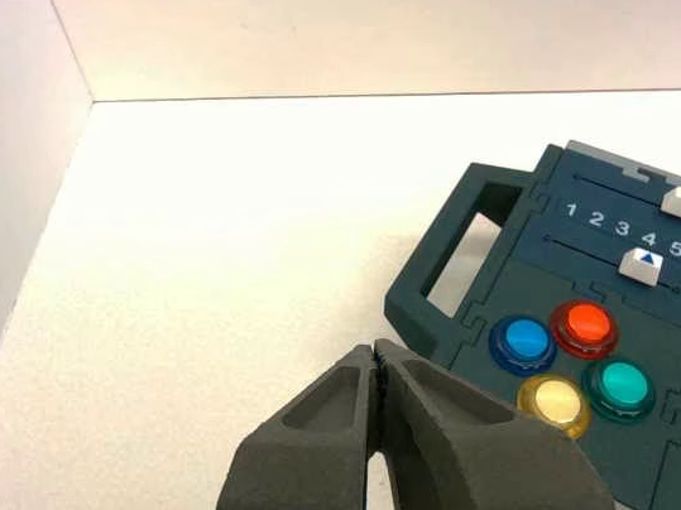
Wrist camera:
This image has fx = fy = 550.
<question>What is the Euclidean distance between point x=480, y=80 and point x=262, y=462? Use m.</question>
<answer>It comes to 0.502 metres.</answer>
<question>Camera-to-blue button at pixel x=524, y=340 range? Use m.</question>
<answer>About 0.268 metres.</answer>
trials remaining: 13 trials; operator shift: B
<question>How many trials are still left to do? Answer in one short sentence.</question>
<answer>There are 13 trials remaining.</answer>
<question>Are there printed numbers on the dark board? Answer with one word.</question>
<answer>Yes</answer>
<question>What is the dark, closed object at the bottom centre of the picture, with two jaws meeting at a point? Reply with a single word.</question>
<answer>Gripper</answer>
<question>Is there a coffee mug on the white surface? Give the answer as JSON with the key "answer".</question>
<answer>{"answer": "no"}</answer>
<question>Which would the camera see as farther away: point x=3, y=158 or the red button at pixel x=589, y=325?</question>
<answer>The farther one is point x=3, y=158.</answer>
